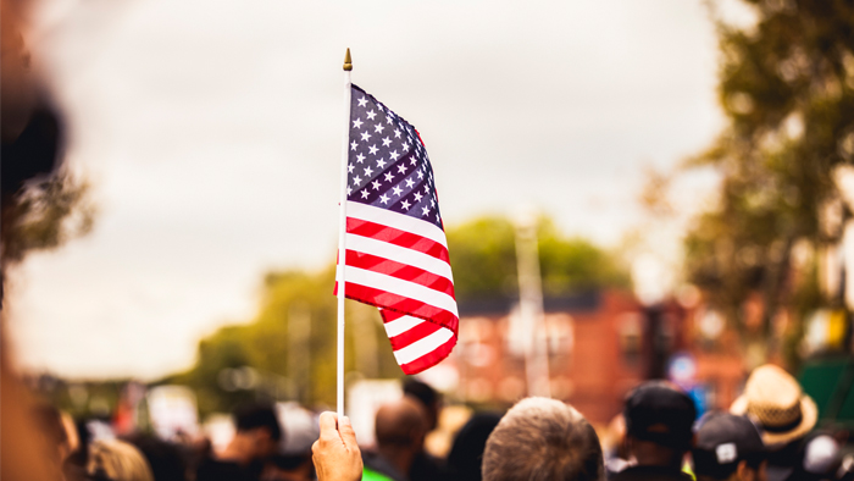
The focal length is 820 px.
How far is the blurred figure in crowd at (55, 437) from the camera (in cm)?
111.9
